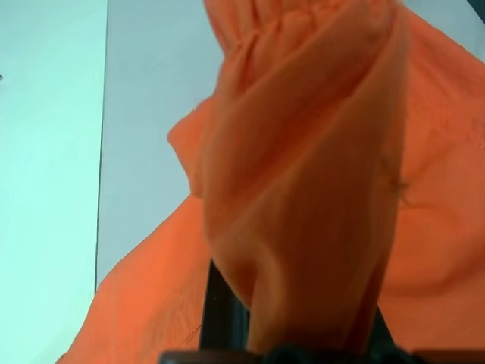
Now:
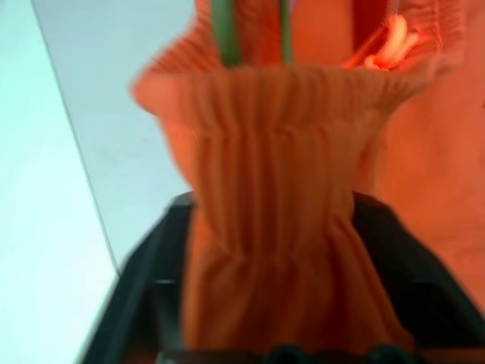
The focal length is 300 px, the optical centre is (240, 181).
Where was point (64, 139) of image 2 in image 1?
[96, 46]
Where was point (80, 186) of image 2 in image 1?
[95, 83]
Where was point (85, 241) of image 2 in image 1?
[83, 122]
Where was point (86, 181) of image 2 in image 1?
[101, 80]
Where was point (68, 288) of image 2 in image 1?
[56, 152]
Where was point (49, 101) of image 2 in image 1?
[94, 16]
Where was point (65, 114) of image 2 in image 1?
[103, 28]
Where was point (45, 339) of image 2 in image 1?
[22, 185]
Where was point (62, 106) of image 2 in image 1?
[103, 22]
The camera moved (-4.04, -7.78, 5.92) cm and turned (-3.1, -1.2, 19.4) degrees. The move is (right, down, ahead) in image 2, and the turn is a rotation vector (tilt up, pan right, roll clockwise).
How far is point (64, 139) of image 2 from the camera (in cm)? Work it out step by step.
In image 1: (96, 46)
Lens distortion: small
Without the rotation = (96, 46) rotated by (3.1, 1.2, -19.4) degrees = (61, 84)
Disparity in y = 84 - 139 = -55 px
Pixels from centre = 84 - 181 = -97 px
Depth = (focal length * move down - pixels from centre * move ahead) / disparity = (300 * (-7.78) - (-97) * 5.92) / (-55) = (-2334 - (-574.24)) / (-55) = -1759.76 / (-55) = 32.0 cm
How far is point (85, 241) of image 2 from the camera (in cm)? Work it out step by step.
In image 1: (83, 122)
Lens distortion: small
Without the rotation = (83, 122) rotated by (3.1, 1.2, -19.4) degrees = (76, 161)
Disparity in y = 161 - 241 = -80 px
Pixels from centre = 161 - 181 = -20 px
Depth = (focal length * move down - pixels from centre * move ahead) / disparity = (300 * (-7.78) - (-20) * 5.92) / (-80) = (-2334 - (-118.4)) / (-80) = -2215.6 / (-80) = 27.7 cm
